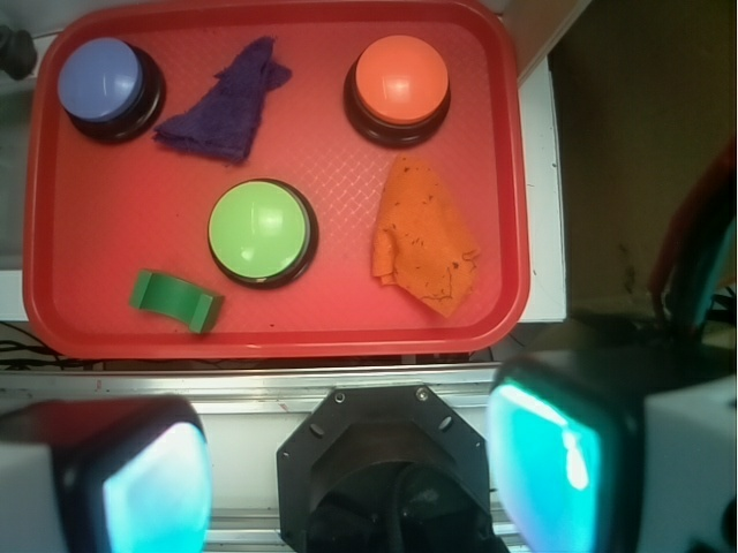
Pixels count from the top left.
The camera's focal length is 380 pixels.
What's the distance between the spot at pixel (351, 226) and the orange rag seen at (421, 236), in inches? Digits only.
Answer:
2.5
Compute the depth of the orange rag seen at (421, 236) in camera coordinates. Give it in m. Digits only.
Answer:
0.271
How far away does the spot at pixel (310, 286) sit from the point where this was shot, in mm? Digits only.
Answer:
304
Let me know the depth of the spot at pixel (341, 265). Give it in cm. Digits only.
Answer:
30.5
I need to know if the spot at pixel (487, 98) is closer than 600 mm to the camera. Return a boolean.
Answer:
true
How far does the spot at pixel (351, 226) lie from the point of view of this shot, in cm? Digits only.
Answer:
30.6
